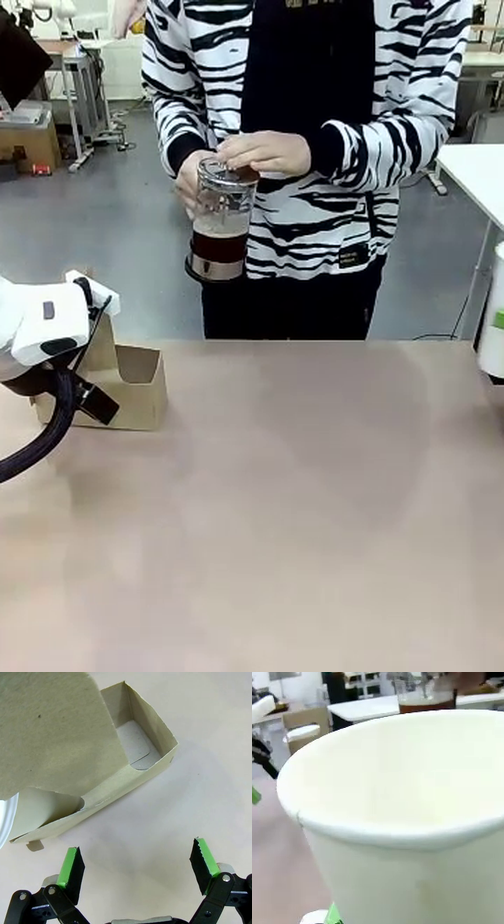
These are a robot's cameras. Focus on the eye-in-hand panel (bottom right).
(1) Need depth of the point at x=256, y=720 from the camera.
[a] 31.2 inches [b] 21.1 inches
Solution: b
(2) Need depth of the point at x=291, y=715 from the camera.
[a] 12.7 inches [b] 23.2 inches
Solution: b
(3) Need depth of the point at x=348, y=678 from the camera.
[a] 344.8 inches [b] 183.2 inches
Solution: b
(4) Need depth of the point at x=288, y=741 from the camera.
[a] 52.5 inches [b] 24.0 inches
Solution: b
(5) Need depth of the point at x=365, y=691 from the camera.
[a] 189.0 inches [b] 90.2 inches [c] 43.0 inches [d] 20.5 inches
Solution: a
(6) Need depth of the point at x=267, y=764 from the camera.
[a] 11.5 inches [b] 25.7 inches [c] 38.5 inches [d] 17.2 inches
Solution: b
